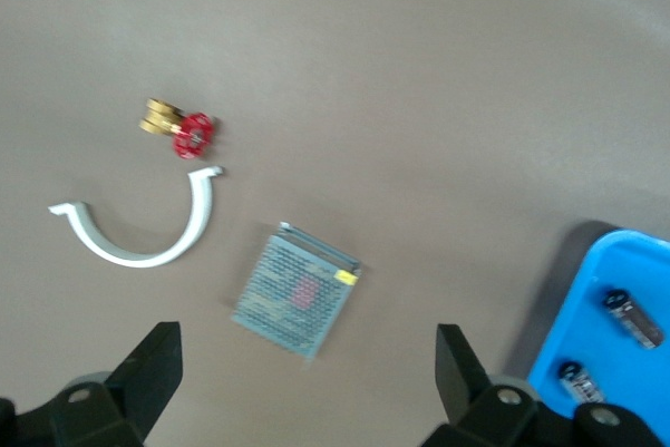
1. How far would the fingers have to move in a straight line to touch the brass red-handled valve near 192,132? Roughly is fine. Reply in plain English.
Something like 33 centimeters.
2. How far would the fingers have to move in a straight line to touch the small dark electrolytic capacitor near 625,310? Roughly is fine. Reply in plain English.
Something like 43 centimeters.
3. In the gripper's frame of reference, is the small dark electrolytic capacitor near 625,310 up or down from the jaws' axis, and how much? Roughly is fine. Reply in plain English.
You'd move 10 centimeters down.
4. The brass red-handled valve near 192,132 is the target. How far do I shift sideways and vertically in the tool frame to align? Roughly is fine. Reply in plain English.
Shift 14 centimeters left and 9 centimeters up.
